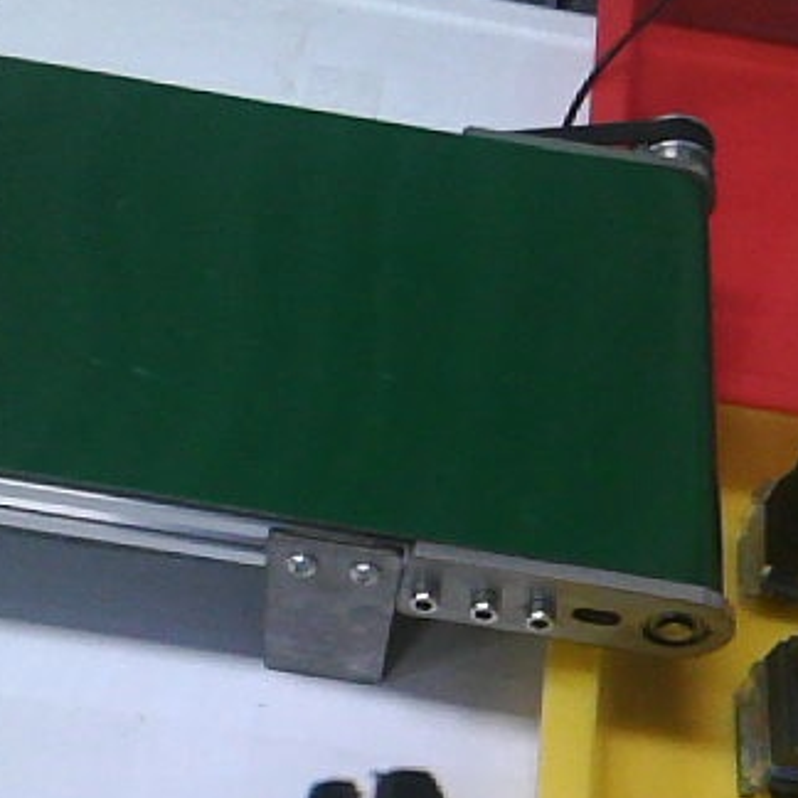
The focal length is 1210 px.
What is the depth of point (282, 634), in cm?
32.4
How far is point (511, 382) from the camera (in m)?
0.317
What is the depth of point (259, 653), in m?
0.346
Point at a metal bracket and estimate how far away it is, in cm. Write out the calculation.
Position in the image: (331, 587)
Endpoints: (266, 597), (393, 616)
Apparent span = √((393 - 266)² + (616 - 597)²) = 128 px
True span ≈ 3.3 cm
Distance = focal length × true span / apparent span = 1210 × 3.3 / 128 = 31.2 cm
